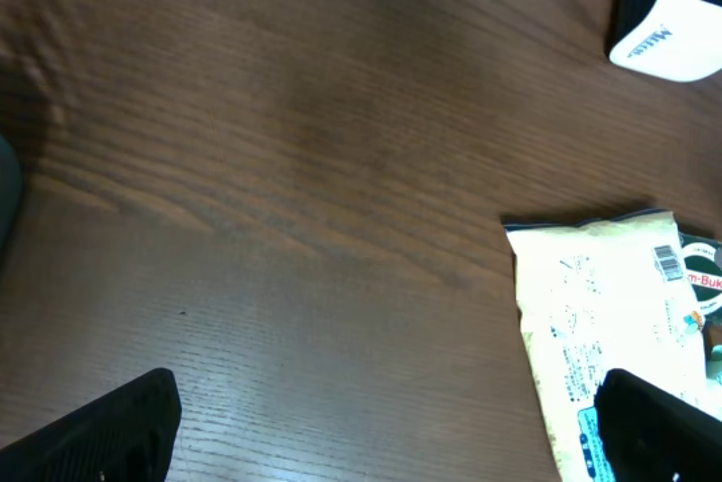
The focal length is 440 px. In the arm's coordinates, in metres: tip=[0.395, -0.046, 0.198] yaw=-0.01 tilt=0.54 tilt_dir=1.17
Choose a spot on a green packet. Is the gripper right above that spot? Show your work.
Green packet: at (709, 255)
Going straight down, the gripper lands at: (315, 302)
Error right in the picture ≈ 0.298 m
Error up in the picture ≈ 0.035 m
Picture right, in the arm's axes = (cos(yaw), sin(yaw)) = (cos(-0.01), sin(-0.01)) = (1.000, -0.010)
Picture up, in the arm's axes = (-sin(yaw), cos(yaw)) = (0.010, 1.000)
Move = error right × picture right + error up × picture up = 0.298 × (1.000, -0.010) + 0.035 × (0.010, 1.000) = (0.298, 0.032) m
Target = tip + move = (0.395, -0.046) + (0.298, 0.032) = (0.693, -0.014) m
Distance to move = √(0.298² + 0.032²) = 0.300 m
Lined up (within 0.02 m)? 0.300 ≥ 0.02, so no
